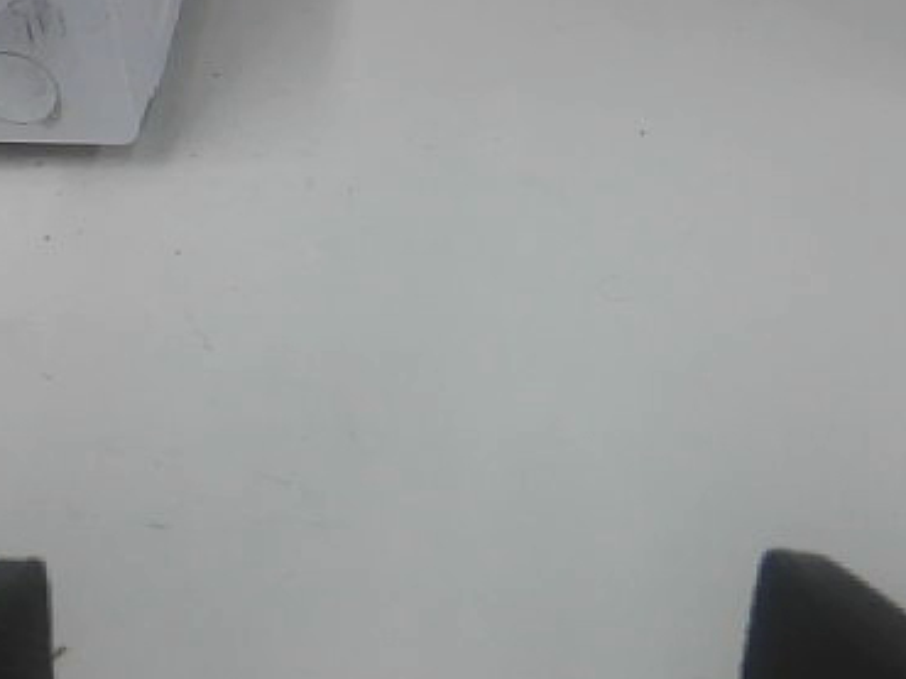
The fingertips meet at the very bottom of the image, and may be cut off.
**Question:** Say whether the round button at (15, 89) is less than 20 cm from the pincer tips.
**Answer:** No.

